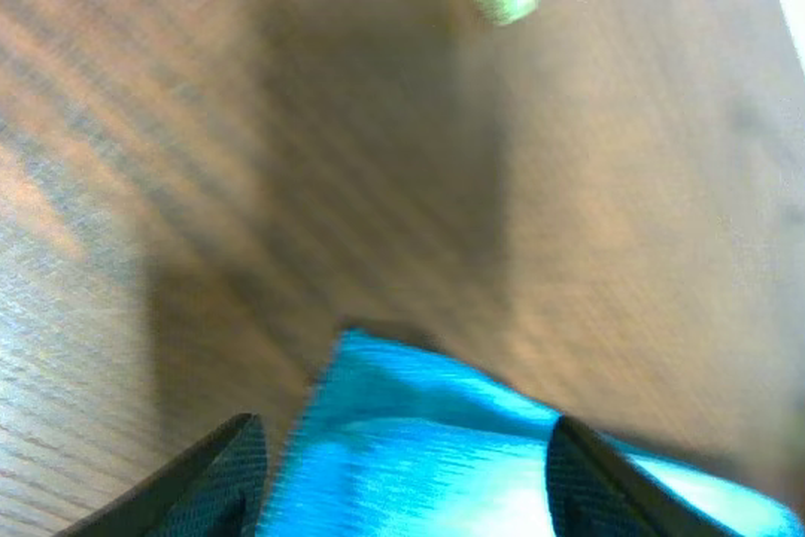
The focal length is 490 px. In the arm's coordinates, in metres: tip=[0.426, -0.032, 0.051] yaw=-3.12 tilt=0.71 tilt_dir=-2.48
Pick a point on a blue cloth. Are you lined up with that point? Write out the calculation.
Blue cloth: at (416, 457)
Where the gripper would land if it went straight down: (284, 370)
Error right in the image ≈ 0.043 m
Error up in the image ≈ -0.035 m
Image right, in the arm's axes = (cos(yaw), sin(yaw)) = (cos(-3.12), sin(-3.12)) = (-1.000, -0.022)
Image up, in the arm's axes = (-sin(yaw), cos(yaw)) = (0.022, -1.000)
Move = error right × image right + error up × image up = 0.043 × (-1.000, -0.022) + (-0.035) × (0.022, -1.000) = (-0.044, 0.034) m
Goal = tip + move = (0.426, -0.032) + (-0.044, 0.034) = (0.382, 0.002) m
Distance to move = √((-0.044)² + 0.034²) = 0.056 m
Lined up (within 0.02 m)? 0.056 ≥ 0.02, so no
